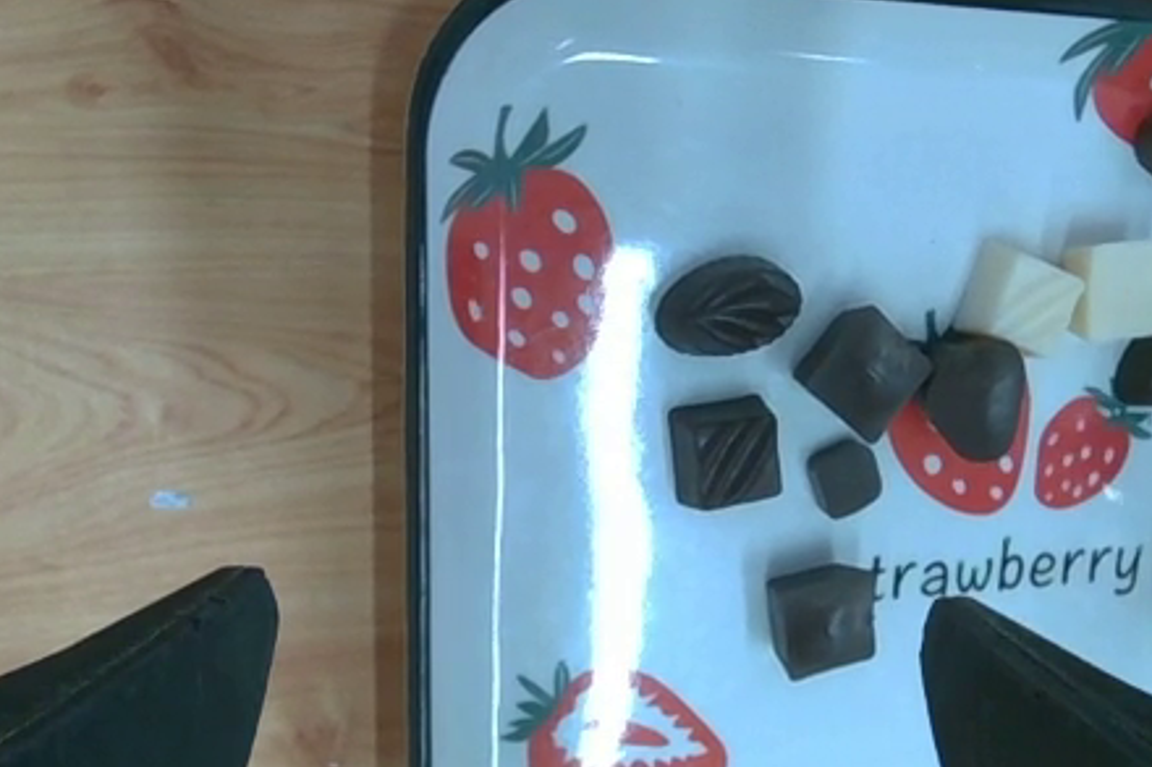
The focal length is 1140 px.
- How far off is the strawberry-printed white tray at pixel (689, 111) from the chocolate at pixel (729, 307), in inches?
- Roughly 2 in
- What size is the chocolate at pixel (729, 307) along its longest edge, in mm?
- Roughly 36 mm
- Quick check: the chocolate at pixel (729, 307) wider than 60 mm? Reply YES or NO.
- NO
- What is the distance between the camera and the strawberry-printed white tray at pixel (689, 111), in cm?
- Roughly 28 cm
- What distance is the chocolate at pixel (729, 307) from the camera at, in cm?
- Roughly 28 cm
